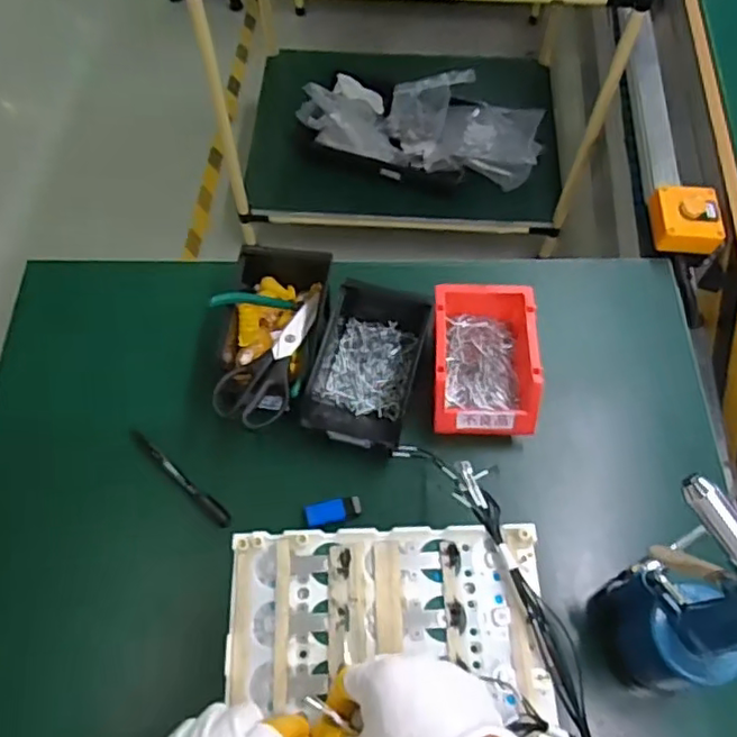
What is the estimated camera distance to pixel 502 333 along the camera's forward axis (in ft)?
2.539

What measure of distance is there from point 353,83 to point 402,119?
0.221m

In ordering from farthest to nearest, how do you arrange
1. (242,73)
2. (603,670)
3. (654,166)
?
(242,73), (654,166), (603,670)

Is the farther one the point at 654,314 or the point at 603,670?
the point at 654,314

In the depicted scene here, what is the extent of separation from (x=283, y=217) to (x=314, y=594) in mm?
1446

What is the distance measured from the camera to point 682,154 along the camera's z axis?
1103 mm

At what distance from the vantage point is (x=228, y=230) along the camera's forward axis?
1928 millimetres

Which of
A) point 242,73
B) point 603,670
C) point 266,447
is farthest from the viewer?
point 242,73

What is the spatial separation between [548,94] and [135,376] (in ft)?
6.095

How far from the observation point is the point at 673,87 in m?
1.125

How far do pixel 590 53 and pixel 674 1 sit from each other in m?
0.617

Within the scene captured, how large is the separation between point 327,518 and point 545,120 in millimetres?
1576

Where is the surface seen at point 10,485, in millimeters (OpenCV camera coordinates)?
(-383, 126, 722)

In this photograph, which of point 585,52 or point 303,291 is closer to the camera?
point 303,291

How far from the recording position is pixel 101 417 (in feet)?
2.678

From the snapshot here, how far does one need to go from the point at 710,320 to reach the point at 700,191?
6.79 inches

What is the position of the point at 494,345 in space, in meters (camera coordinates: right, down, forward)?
(0.142, -0.026, 0.758)

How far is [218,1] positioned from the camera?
2515 mm

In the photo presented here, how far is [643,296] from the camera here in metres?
0.868

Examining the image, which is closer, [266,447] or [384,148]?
[266,447]

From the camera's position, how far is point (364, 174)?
5.973 feet

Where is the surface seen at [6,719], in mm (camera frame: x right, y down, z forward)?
(-355, 344, 660)

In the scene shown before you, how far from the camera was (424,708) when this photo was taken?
15.86 inches
